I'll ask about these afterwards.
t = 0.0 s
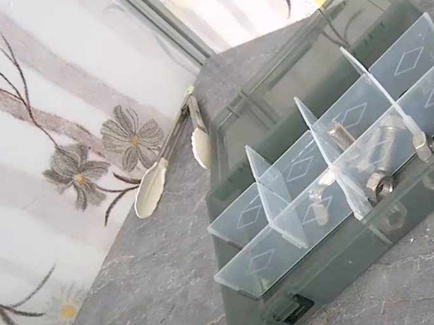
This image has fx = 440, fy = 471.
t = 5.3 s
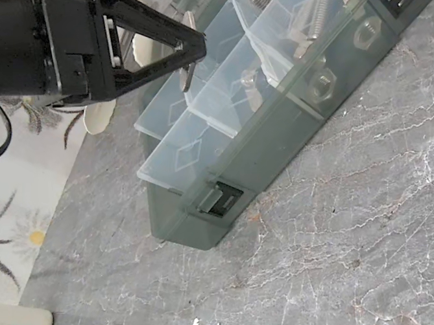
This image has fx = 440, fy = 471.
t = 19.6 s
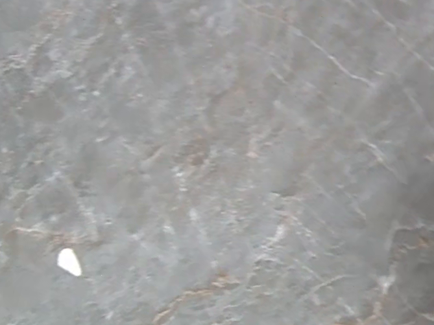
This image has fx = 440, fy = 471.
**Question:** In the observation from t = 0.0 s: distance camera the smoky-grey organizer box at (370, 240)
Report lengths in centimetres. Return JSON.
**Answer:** {"estimate_cm": 32.6}

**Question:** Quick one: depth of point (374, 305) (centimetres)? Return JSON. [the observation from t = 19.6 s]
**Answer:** {"estimate_cm": 12.1}

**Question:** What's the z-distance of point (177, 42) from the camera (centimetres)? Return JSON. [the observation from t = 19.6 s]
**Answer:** {"estimate_cm": 17.0}

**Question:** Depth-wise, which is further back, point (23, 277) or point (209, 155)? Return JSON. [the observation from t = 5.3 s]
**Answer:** {"estimate": "point (23, 277)"}

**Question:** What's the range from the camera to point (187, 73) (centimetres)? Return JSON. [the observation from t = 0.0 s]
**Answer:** {"estimate_cm": 94.3}

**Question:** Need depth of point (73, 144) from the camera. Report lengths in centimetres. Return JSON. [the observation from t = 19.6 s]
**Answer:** {"estimate_cm": 20.1}

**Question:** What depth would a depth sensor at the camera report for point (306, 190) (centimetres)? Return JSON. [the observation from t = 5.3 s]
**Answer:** {"estimate_cm": 31.1}

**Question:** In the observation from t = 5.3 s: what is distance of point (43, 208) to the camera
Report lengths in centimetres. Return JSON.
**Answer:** {"estimate_cm": 81.3}

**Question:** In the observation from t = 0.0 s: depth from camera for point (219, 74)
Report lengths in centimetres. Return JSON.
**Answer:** {"estimate_cm": 82.2}

